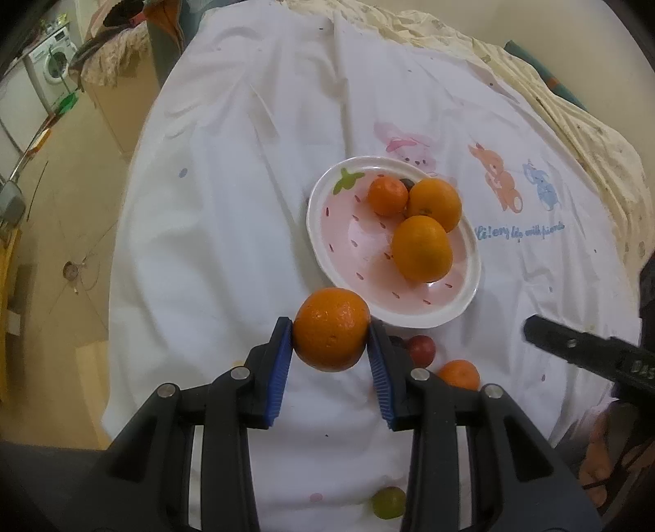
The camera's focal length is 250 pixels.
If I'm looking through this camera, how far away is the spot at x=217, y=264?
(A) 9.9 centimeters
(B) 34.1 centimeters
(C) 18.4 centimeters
(C)
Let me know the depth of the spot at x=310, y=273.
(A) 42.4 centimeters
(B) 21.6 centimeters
(B)
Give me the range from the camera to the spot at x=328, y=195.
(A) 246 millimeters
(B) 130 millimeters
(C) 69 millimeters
(A)
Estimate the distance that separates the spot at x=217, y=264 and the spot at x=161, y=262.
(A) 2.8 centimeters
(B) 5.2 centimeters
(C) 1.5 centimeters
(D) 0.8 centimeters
(B)
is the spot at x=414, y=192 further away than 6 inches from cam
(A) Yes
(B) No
(A)
